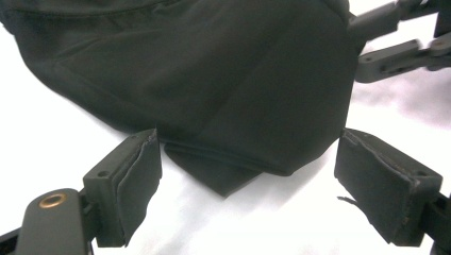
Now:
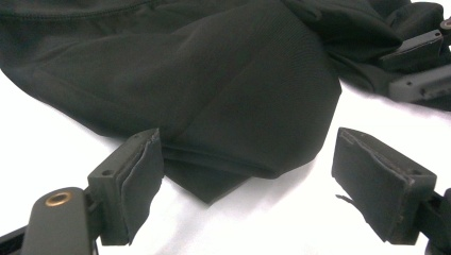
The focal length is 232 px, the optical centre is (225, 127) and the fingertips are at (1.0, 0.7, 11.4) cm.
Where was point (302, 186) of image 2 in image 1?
[313, 182]
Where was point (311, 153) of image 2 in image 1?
[320, 150]
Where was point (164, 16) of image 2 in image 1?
[178, 13]
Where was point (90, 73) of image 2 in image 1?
[110, 69]
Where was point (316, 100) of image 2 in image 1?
[328, 99]
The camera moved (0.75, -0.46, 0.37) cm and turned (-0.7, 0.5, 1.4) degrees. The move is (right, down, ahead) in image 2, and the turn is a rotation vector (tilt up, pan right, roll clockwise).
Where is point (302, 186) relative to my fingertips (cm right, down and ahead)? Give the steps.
Same point in image 1: (313, 182)
Lens distortion: small
Without the rotation = (313, 182) rotated by (0.7, -0.5, -1.4) degrees = (312, 177)
Parallax in x = 312 - 302 = 10 px
Pixels from centre = 312 - 225 = 87 px
Depth = (focal length × move right - pixels from centre × move ahead) / parallax = (232 × 0.75 - 87 × 0.37) / 10 = (174 - 32.19) / 10 = 141.81 / 10 = 14.2 cm
Right of the camera = (x - centre x) × depth / focal length = (302 - 225) × 14.2 / 232 = 4.7 cm
Down from the camera = (y - centre y) × depth / focal length = (186 - 127) × 14.2 / 232 = 3.6 cm
Offset = (right, down, depth) - fingertips = (4.7, 3.6, 14.2) - (1.0, 0.7, 11.4) = (3.7, 2.9, 2.8) cm
Between the fingers? no
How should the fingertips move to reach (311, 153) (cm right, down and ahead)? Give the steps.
Same point in image 1: (320, 150)
Lens distortion: small
Without the rotation = (320, 150) rotated by (0.7, -0.5, -1.4) degrees = (318, 145)
Parallax in y = 145 - 153 = -8 px, too small to triangulate
Depth ≈ 12.0 cm
Right of the camera = (x - centre x) × depth / focal length = (311 - 225) × 12.0 / 232 = 4.4 cm
Down from the camera = (y - centre y) × depth / focal length = (153 - 127) × 12.0 / 232 = 1.3 cm
Offset = (right, down, depth) - fingertips = (4.4, 1.3, 12.0) - (1.0, 0.7, 11.4) = (3.4, 0.6, 0.6) cm
Between the fingers? maybe
